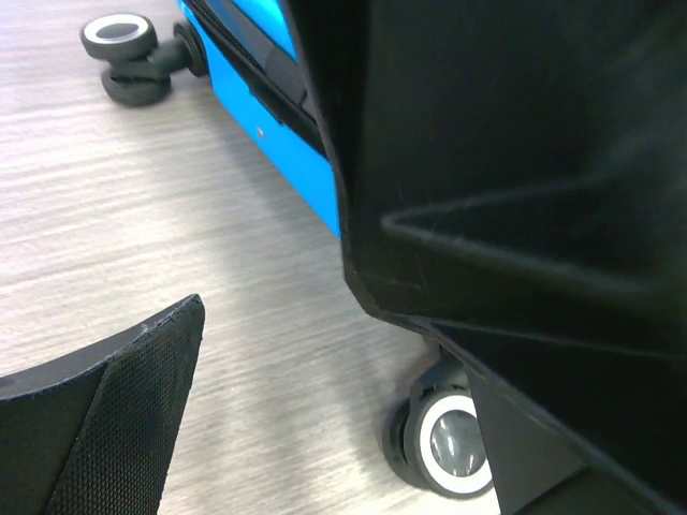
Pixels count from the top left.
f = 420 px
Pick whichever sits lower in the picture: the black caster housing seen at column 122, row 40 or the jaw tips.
the jaw tips

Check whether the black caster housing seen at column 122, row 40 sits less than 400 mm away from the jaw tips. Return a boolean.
true

